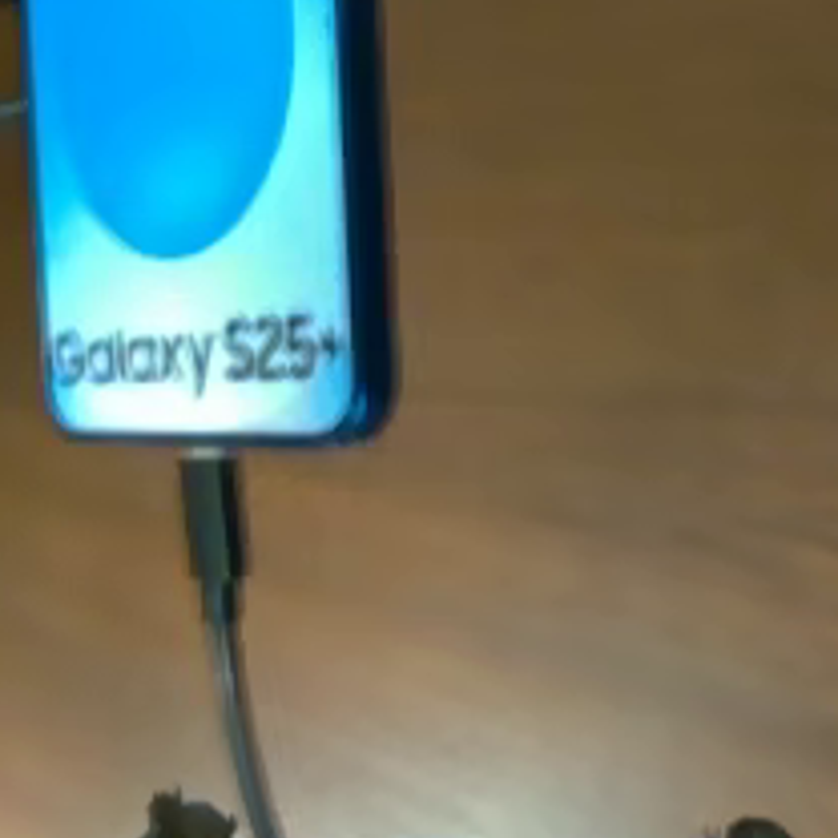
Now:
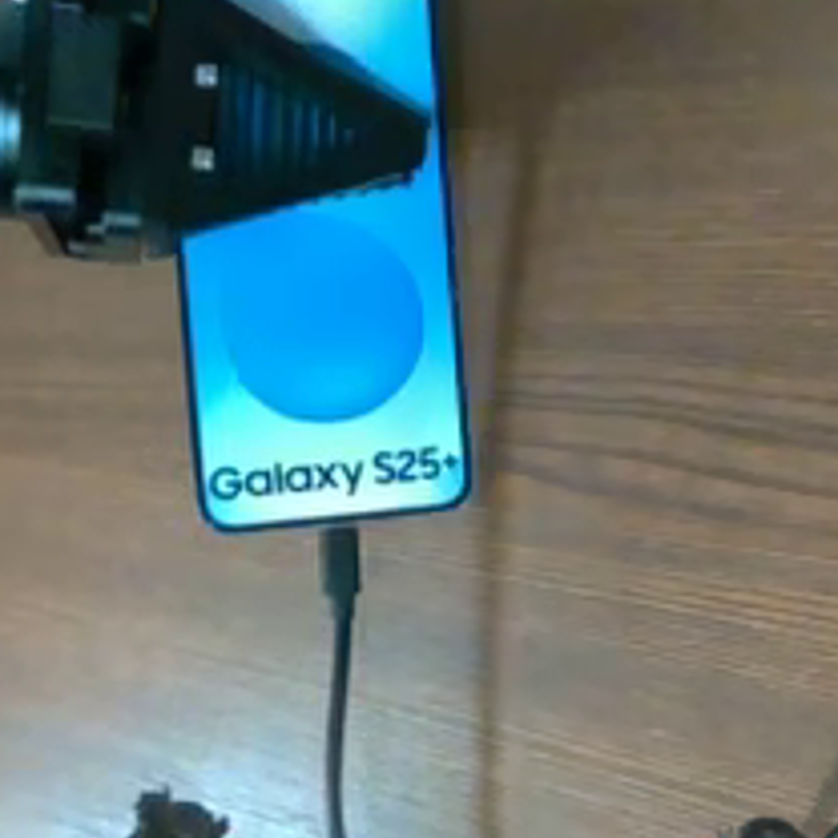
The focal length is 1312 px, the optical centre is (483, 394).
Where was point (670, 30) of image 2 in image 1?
out of view
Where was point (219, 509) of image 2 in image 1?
moved
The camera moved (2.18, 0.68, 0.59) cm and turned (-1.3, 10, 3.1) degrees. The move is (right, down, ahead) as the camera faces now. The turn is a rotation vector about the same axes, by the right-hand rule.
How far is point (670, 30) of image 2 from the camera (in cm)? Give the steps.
Same point in image 1: out of view, so can't triangulate
Depth by eye ≈ 35.5 cm
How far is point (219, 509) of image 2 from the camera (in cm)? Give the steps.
Same point in image 1: it moved, so can't triangulate
Depth by eye ≈ 35.4 cm
